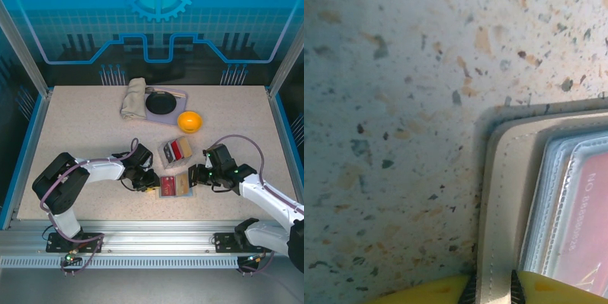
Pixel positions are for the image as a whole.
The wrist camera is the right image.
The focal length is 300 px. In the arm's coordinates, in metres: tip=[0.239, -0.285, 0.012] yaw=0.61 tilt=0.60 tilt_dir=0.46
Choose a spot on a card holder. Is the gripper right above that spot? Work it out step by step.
Card holder: pixel (499, 192)
Spot straight below the gripper: (491, 285)
Gap right in the picture ≈ 0.002 m
Gap up in the picture ≈ 0.035 m
Picture right, in the arm's axes = (cos(yaw), sin(yaw)) = (cos(0.61), sin(0.61)) = (0.820, 0.573)
Picture up, in the arm's axes = (-sin(yaw), cos(yaw)) = (-0.573, 0.820)
Move = gap right * picture right + gap up * picture up = 0.002 * (0.820, 0.573) + 0.035 * (-0.573, 0.820) = (-0.018, 0.030) m
Goal = tip + move = (0.239, -0.285) + (-0.018, 0.030) = (0.221, -0.255) m
Length of the move = sqrt((-0.018)^2 + 0.030^2) = 0.035 m
Lined up (within 0.02 m)? 0.035 >= 0.02, so no
